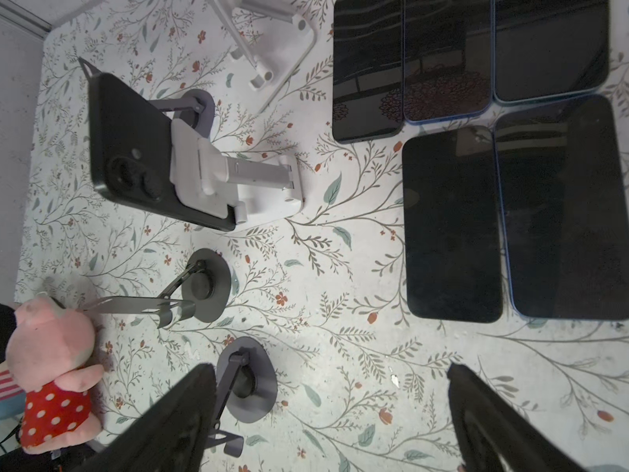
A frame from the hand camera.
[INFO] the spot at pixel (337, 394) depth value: 0.257 m
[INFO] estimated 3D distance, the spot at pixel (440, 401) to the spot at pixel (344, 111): 0.261 m
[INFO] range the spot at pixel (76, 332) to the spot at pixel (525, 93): 0.596 m
